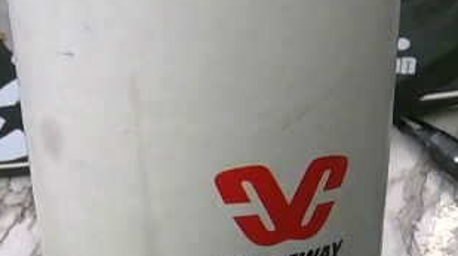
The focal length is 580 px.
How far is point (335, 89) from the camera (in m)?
0.081
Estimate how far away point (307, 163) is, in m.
0.082
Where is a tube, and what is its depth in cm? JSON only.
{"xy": [217, 148], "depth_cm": 7.7}
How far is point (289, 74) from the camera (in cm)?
7.7
